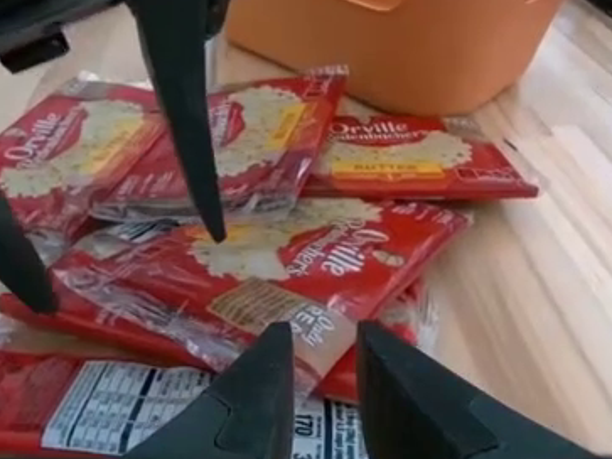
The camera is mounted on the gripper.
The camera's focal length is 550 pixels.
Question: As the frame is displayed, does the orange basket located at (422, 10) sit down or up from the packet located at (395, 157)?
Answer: up

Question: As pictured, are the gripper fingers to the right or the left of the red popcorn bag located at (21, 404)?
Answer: right

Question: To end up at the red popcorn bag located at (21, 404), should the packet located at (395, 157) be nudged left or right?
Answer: left

